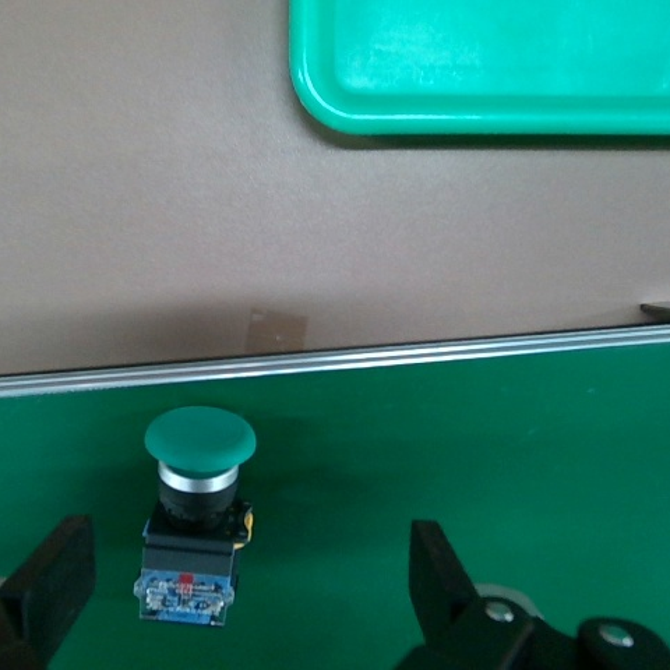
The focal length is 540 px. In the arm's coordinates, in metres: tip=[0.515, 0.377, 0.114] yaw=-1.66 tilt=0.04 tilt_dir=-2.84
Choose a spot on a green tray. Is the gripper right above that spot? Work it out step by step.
Green tray: at (380, 66)
Where the gripper would land: (261, 468)
Error right in the picture ≈ 0.057 m
Error up in the picture ≈ 0.170 m
Picture right, in the arm's axes = (cos(yaw), sin(yaw)) = (cos(-1.66), sin(-1.66)) = (-0.089, -0.996)
Picture up, in the arm's axes = (-sin(yaw), cos(yaw)) = (0.996, -0.089)
Move = error right × picture right + error up × picture up = 0.057 × (-0.089, -0.996) + 0.170 × (0.996, -0.089) = (0.164, -0.072) m
New position = tip + move = (0.515, 0.377) + (0.164, -0.072) = (0.679, 0.305) m
Length of the move = √(0.164² + (-0.072)²) = 0.179 m
Lined up (within 0.02 m)? 0.179 ≥ 0.02, so no
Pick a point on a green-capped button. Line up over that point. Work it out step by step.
Green-capped button: at (191, 438)
Where the gripper would land: (261, 468)
Error right in the picture ≈ -0.023 m
Error up in the picture ≈ 0.021 m
Picture right, in the arm's axes = (cos(yaw), sin(yaw)) = (cos(-1.66), sin(-1.66)) = (-0.089, -0.996)
Picture up, in the arm's axes = (-sin(yaw), cos(yaw)) = (0.996, -0.089)
Move = error right × picture right + error up × picture up = -0.023 × (-0.089, -0.996) + 0.021 × (0.996, -0.089) = (0.023, 0.021) m
New position = tip + move = (0.515, 0.377) + (0.023, 0.021) = (0.538, 0.398) m
Length of the move = √(0.023² + 0.021²) = 0.031 m
Lined up before the move (within 0.02 m)? 0.031 ≥ 0.02, so no
